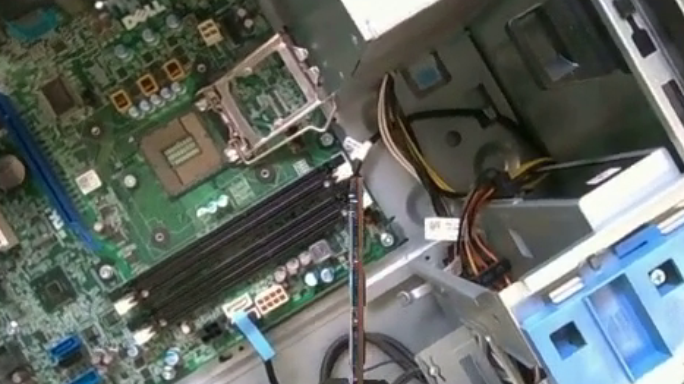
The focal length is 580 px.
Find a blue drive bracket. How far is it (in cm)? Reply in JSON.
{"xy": [623, 299], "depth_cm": 21.5}
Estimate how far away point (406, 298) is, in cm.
34.1
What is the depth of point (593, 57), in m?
0.219
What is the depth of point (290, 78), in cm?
35.6
